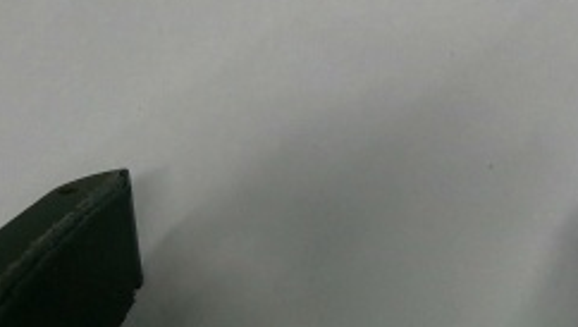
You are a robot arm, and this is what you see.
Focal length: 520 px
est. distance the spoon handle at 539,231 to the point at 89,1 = can't see any spoon handle
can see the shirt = no
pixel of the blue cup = no blue cup in view
